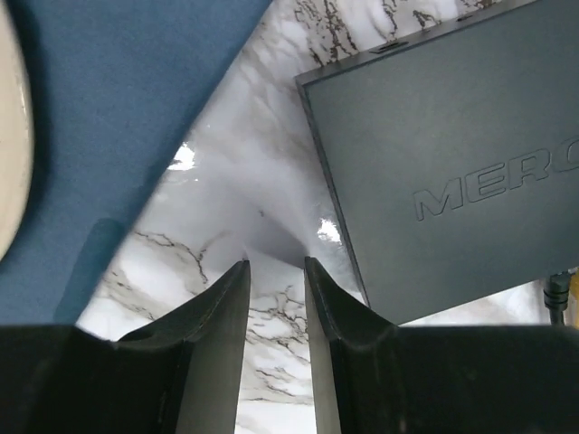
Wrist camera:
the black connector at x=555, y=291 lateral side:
right
